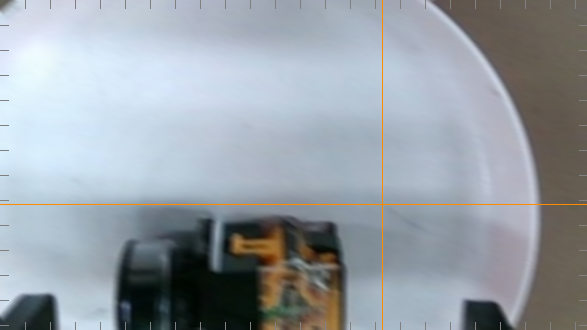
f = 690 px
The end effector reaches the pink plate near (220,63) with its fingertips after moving 1.6 centimeters left, 5.5 centimeters up and 5.3 centimeters forward.
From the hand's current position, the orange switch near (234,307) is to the left.
